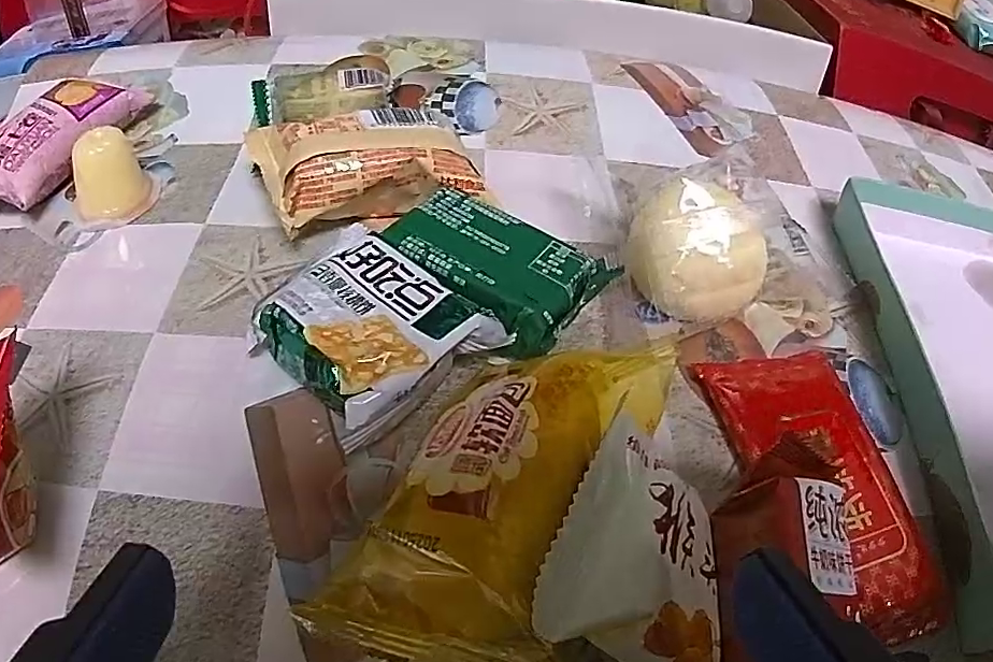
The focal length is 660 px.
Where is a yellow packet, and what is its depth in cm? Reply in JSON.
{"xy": [365, 163], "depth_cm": 24.5}
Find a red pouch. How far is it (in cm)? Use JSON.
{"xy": [795, 396], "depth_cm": 21.2}
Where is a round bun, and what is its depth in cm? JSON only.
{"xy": [694, 246], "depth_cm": 22.7}
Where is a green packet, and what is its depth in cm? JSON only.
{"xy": [497, 260], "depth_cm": 22.6}
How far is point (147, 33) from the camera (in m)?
0.448
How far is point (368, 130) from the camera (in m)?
0.252
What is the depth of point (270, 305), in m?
0.205
